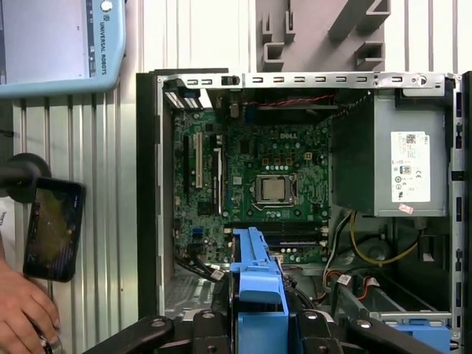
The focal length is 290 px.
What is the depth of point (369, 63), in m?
0.440
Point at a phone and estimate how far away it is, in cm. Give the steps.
Location: (53, 237)
Endpoints: (47, 279), (61, 180)
Apparent span = √((61 − 47)² + (279 − 180)²) = 100 px
True span ≈ 16.4 cm
Depth = focal length × true span ÷ apparent span = 290 × 16.4 ÷ 100 = 47.6 cm
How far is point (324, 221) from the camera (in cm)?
45.7
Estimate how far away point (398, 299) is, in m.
0.368
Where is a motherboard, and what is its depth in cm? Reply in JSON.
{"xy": [243, 175], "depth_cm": 45.9}
